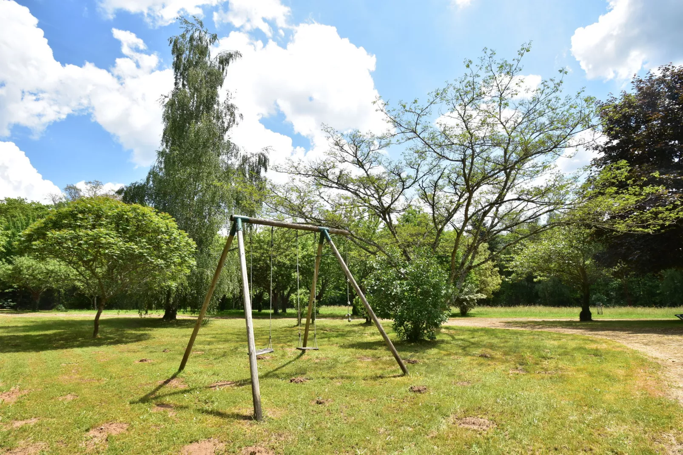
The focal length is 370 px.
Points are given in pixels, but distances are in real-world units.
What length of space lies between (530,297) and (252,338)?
4745 cm

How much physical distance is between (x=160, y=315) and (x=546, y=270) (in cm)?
2417

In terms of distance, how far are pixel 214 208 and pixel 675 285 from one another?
37.5 m

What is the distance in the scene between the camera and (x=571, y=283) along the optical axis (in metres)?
21.7

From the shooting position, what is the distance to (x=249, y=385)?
6.48 meters

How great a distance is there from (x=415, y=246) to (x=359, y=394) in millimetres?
9880

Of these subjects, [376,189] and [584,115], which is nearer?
[584,115]

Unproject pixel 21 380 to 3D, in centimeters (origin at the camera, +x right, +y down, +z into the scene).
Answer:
(-581, 278, 670)

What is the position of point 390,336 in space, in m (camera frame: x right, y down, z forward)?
(1.72, 3.88, 13.05)

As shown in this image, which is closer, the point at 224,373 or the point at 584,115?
the point at 224,373

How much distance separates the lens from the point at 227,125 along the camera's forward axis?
20.8 m

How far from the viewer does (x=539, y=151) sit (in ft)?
41.3

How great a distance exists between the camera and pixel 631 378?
6754 millimetres

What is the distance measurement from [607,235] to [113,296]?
68.8 feet

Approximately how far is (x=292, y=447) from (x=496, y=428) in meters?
2.46

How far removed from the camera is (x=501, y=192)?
1345 cm

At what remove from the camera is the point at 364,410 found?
5.14 metres

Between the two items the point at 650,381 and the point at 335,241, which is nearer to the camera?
the point at 650,381

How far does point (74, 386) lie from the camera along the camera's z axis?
6.27 meters

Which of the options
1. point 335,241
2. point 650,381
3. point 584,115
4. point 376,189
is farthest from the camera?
point 335,241

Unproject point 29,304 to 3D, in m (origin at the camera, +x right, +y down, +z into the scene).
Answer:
(-27.78, 6.85, 32.88)

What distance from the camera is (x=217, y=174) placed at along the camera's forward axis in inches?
741

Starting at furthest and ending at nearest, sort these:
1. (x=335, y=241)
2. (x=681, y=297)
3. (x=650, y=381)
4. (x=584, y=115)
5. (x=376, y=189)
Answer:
1. (x=681, y=297)
2. (x=335, y=241)
3. (x=376, y=189)
4. (x=584, y=115)
5. (x=650, y=381)
